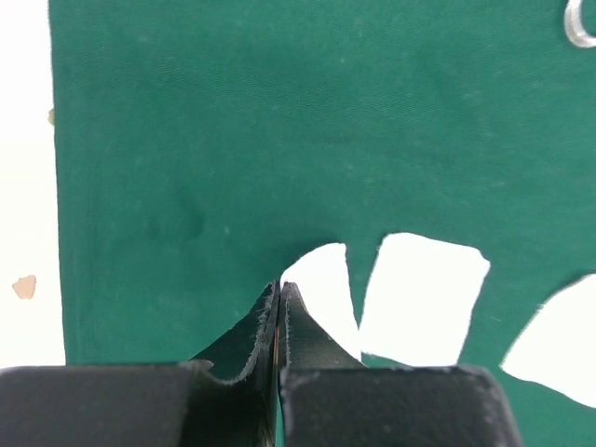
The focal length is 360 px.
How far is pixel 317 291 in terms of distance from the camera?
0.557 feet

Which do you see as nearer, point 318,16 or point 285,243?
point 318,16

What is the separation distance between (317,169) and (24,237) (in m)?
0.14

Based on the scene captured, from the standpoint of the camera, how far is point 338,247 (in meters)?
0.16

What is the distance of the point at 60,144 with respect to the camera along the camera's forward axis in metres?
0.15

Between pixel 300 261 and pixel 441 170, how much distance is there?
0.07 metres

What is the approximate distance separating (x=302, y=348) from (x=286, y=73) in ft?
0.34

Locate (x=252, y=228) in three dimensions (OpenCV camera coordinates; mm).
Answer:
(-23, 1, 162)

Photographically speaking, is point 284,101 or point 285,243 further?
point 285,243

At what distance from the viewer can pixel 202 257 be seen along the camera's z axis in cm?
16.8

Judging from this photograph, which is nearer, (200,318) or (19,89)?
(19,89)

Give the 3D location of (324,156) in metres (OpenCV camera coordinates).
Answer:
(0.008, -0.028, 0.149)

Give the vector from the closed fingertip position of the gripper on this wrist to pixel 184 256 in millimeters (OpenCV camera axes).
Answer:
(-47, -10, 20)

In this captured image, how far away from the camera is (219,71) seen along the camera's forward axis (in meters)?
0.14

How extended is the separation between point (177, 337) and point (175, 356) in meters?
0.01

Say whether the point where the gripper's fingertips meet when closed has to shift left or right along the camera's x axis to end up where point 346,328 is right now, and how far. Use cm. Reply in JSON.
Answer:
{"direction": "right", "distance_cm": 2.9}

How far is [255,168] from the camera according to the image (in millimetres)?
151

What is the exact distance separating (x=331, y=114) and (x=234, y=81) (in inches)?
1.55

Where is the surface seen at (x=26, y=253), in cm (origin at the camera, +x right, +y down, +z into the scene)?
(-13.4, 1.3, 17.3)

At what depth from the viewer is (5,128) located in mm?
151

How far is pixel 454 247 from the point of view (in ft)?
0.53

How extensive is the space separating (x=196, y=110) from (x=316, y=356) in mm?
109

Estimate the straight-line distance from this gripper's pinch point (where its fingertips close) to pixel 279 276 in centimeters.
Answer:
2.2

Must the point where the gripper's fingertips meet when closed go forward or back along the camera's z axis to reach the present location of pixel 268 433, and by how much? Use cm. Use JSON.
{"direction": "back", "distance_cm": 9.0}

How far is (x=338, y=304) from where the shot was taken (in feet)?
0.57
